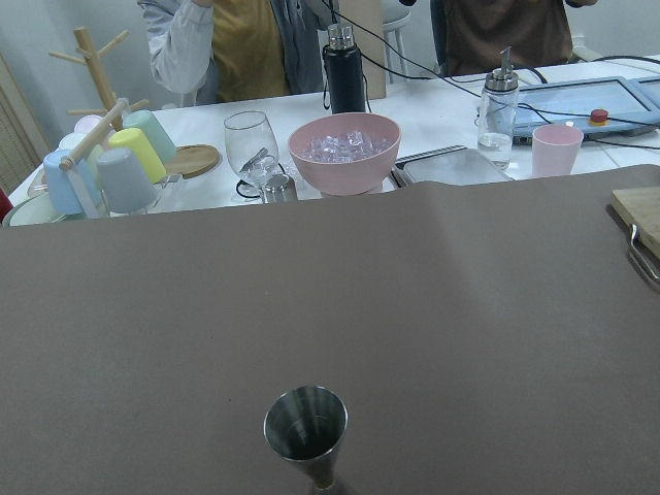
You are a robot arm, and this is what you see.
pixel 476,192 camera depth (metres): 0.628
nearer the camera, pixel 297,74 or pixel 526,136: pixel 526,136
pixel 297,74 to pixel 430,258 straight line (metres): 0.990
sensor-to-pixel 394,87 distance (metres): 1.241
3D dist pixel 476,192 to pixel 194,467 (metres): 0.461
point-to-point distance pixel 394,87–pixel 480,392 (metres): 1.002
